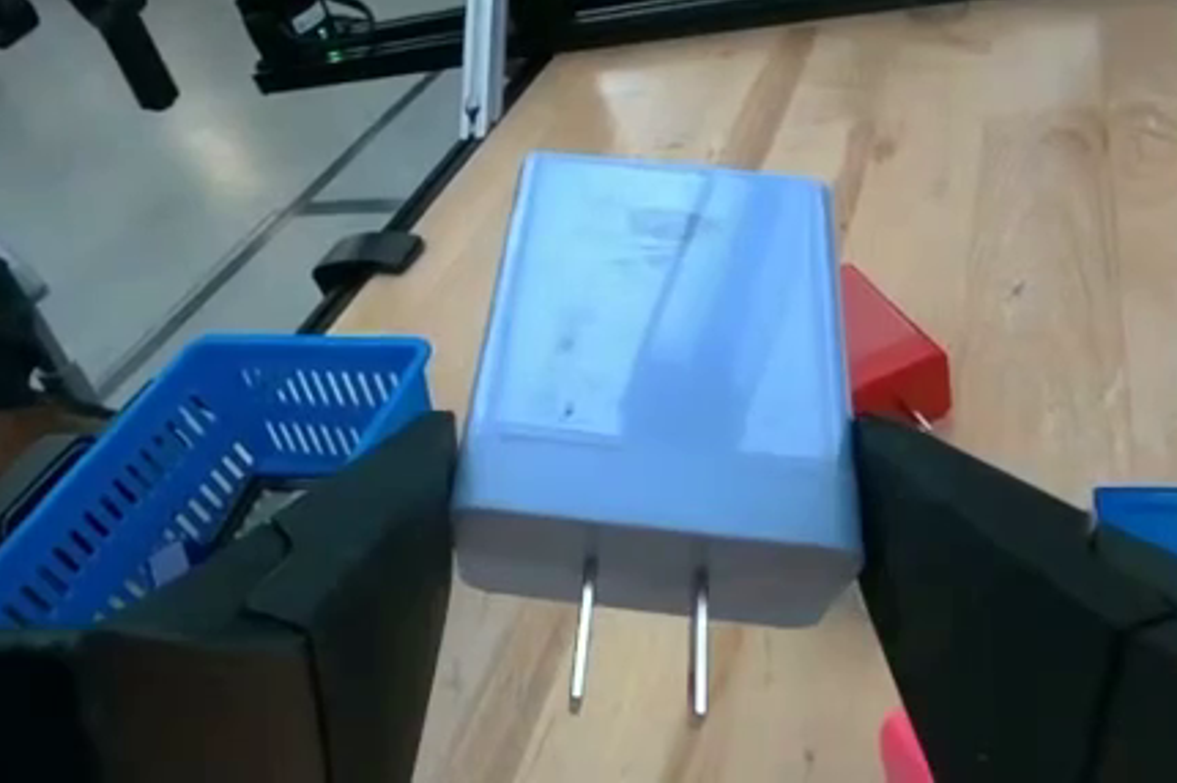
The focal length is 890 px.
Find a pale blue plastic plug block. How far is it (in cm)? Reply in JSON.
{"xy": [658, 390], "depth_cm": 10.0}
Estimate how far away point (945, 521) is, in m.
0.079
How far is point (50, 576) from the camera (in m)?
0.281
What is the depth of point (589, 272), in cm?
11.1
